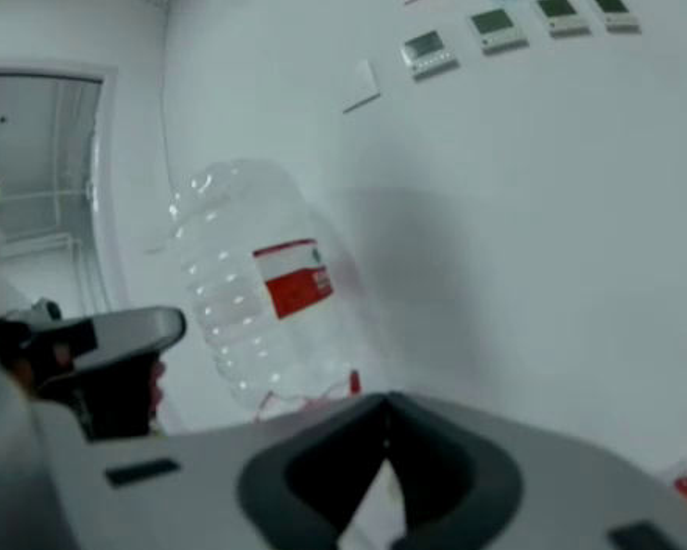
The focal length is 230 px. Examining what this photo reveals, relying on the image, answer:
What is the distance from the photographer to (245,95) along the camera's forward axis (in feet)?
1.848

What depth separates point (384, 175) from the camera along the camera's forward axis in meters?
0.410

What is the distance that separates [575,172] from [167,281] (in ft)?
4.172

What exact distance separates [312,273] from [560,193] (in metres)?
0.409

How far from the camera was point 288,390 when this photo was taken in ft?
1.259

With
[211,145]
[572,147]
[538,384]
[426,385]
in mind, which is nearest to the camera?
[572,147]

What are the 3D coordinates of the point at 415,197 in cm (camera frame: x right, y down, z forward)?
(12.3, -13.8, 38.7)

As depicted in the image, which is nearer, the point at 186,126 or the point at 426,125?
the point at 426,125

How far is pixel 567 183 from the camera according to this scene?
24.8 centimetres

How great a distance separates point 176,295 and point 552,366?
3.887ft

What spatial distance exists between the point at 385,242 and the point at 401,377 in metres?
0.289

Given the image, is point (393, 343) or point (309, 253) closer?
point (309, 253)

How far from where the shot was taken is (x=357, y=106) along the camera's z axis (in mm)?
411

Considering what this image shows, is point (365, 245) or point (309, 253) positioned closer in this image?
point (309, 253)

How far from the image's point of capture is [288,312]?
1.060 feet

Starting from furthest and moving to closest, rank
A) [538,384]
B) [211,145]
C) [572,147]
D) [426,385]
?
[211,145], [426,385], [538,384], [572,147]

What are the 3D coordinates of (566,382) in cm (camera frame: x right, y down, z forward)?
(39.3, 19.6, 28.2)

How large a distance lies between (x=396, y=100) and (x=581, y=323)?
0.514m

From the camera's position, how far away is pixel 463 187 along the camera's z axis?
34.0 cm

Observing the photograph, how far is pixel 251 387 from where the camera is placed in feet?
1.228

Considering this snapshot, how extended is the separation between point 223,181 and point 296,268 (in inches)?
6.45

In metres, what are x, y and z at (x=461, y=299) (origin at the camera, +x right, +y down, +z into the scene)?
(0.205, 0.043, 0.373)

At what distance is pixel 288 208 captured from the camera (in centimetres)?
36.1
